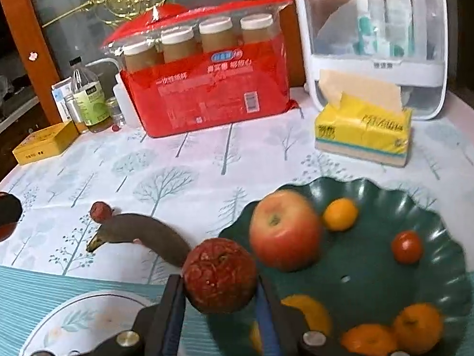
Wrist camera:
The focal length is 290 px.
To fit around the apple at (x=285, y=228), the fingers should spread 6.3 centimetres.
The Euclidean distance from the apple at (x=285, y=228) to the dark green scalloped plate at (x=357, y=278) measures 8.2 centimetres.
